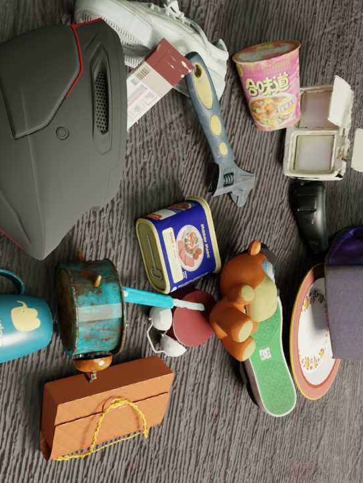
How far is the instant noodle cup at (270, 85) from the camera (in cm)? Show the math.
Edges: (266, 42), (266, 131)
Physical span across the line of sight ~ 13.0 cm
Span in pixels = 131 - 42 = 89 px
Focal length ~ 620 px
Distance from the camera = focal length * physical span / span in pixels = 620 * 13.0 / 89 = 90.6 cm
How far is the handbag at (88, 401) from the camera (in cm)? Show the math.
Edges: (40, 423), (171, 385)
Physical span across the line of sight ~ 18.4 cm
Span in pixels = sqrt((171 - 40)**2 + (423 - 385)**2) = 136 px
Distance from the camera = focal length * physical span / span in pixels = 620 * 18.4 / 136 = 83.9 cm
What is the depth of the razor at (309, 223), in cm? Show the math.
Edges: (309, 180), (314, 256)
Physical span across the line of sight ~ 12.7 cm
Span in pixels = sqrt((314 - 309)**2 + (256 - 180)**2) = 76 px
Distance from the camera = focal length * physical span / span in pixels = 620 * 12.7 / 76 = 103.6 cm
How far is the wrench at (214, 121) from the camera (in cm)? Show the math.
Edges: (199, 54), (237, 206)
Physical span across the line of sight ~ 21.5 cm
Span in pixels = sqrt((237 - 199)**2 + (206 - 54)**2) = 157 px
Distance from the camera = focal length * physical span / span in pixels = 620 * 21.5 / 157 = 84.9 cm
